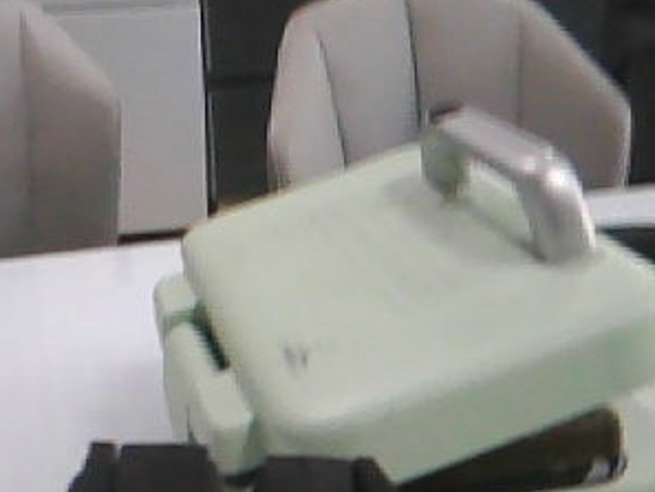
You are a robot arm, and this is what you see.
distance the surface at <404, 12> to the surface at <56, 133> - 0.58 m
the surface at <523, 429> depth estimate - 0.40 m
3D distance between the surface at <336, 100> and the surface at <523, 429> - 1.06 m
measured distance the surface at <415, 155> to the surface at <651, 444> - 0.22 m
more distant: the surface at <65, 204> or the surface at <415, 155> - The surface at <65, 204>
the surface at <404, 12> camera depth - 1.50 m
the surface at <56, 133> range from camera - 1.69 m
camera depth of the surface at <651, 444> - 0.45 m
